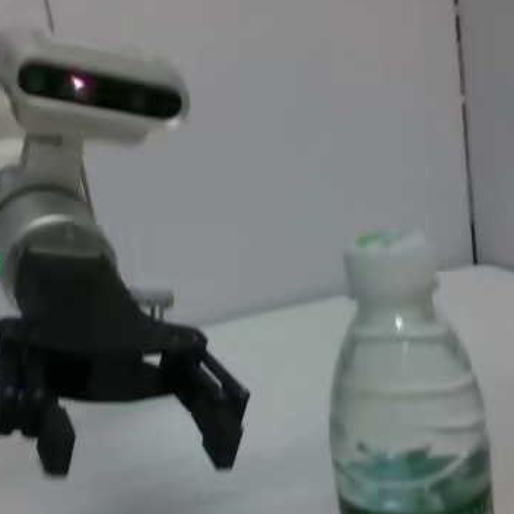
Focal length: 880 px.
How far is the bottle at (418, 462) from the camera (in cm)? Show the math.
Physical span ≈ 5.7 cm
Edge pixels: (334, 471), (489, 456)
Span in the image = √((489 - 334)² + (471 - 456)²) = 156 px
Distance from the camera = focal length · physical span / span in the image = 880 · 5.7 / 156 = 32.2 cm
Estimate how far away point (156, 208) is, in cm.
85.2
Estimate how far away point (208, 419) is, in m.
0.39
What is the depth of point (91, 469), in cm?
60.3
